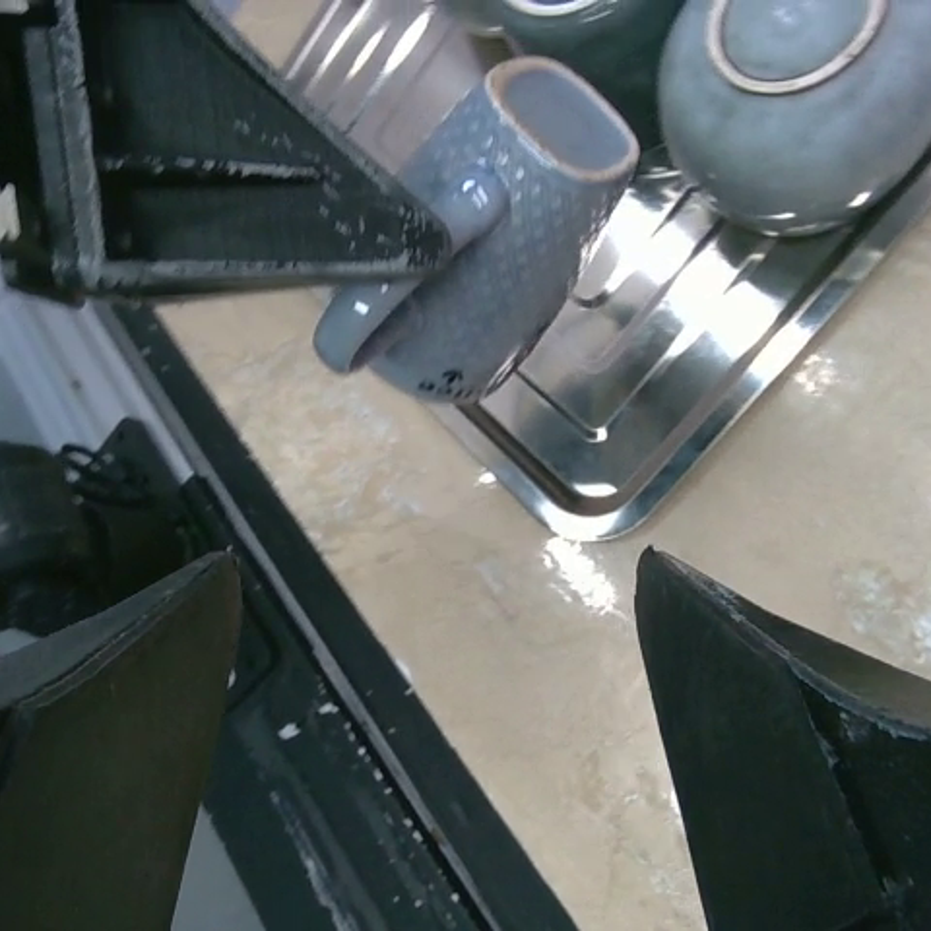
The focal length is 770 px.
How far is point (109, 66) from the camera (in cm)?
15.7
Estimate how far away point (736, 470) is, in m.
0.318
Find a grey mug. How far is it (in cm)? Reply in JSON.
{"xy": [528, 165], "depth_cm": 18.2}
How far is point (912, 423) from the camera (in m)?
0.288
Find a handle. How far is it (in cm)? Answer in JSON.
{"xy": [472, 202], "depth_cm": 18.4}
